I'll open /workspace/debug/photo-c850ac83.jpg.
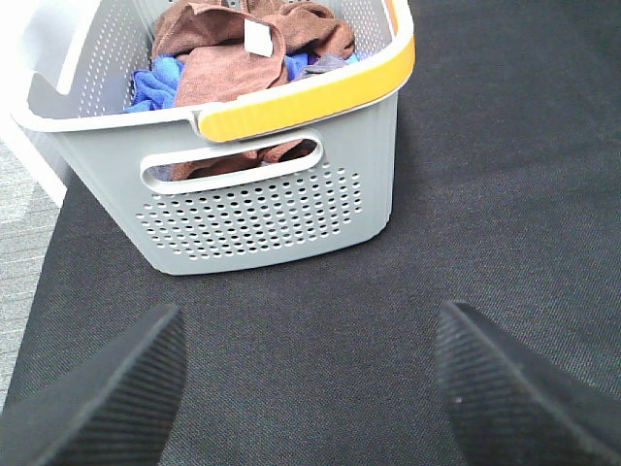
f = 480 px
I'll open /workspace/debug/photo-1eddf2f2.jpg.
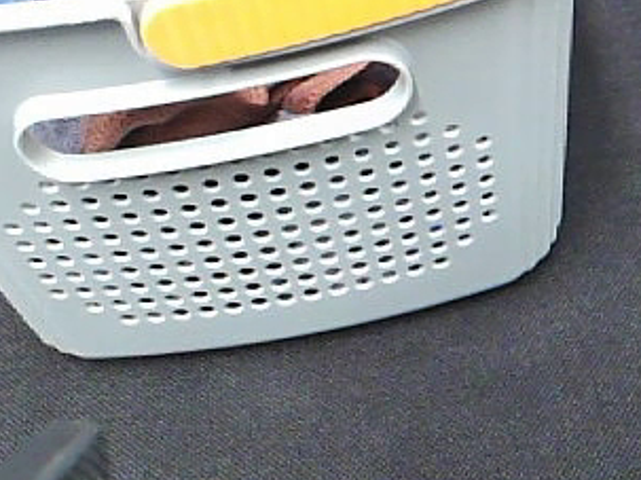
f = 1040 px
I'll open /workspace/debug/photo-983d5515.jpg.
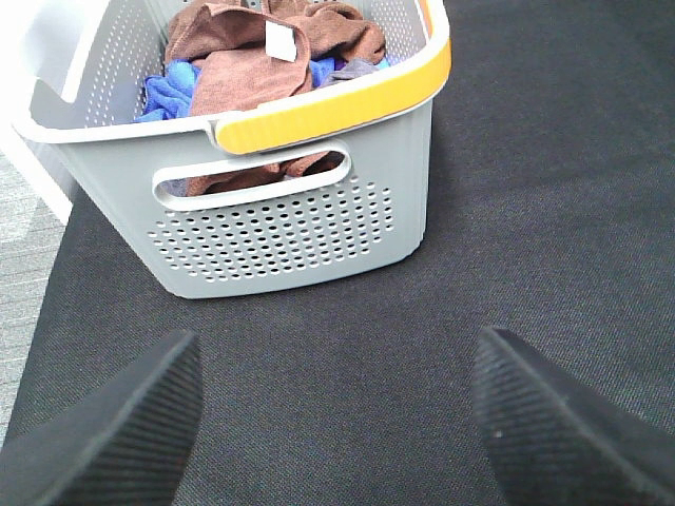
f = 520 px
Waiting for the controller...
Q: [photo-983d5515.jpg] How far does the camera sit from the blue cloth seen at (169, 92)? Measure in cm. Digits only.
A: 48.9
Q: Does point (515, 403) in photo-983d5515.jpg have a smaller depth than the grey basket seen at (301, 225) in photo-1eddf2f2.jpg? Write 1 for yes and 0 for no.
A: 1
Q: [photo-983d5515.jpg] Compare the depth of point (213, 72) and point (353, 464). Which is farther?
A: point (213, 72)
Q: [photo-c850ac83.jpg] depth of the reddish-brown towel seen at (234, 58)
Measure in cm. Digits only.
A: 47.2
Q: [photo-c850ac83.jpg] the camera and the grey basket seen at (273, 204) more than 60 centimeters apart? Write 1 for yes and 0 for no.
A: 0
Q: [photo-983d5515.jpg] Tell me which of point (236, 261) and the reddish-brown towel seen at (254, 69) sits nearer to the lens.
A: point (236, 261)
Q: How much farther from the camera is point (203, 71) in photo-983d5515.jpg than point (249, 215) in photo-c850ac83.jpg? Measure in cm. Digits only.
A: 11.4
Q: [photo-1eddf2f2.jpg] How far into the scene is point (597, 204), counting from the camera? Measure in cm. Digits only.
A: 45.4
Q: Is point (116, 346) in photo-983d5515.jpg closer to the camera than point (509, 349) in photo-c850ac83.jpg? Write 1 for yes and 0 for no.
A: 0
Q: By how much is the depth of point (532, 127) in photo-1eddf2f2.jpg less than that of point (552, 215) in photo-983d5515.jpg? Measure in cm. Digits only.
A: 8.6
